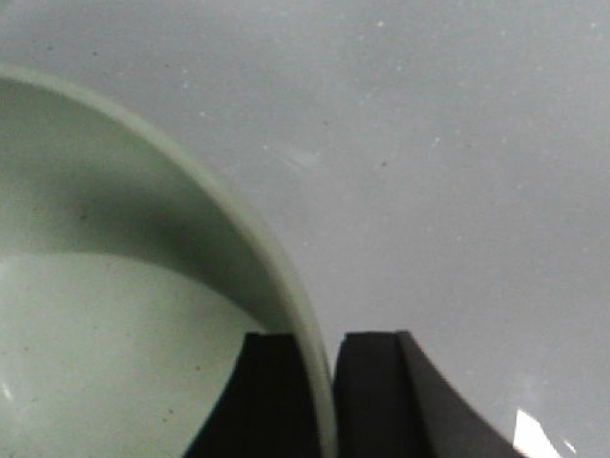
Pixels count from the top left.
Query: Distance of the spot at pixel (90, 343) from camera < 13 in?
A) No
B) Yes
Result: B
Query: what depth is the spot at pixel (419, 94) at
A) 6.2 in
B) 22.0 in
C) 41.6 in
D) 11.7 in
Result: A
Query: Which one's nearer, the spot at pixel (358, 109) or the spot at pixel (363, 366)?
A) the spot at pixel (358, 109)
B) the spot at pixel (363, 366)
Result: B
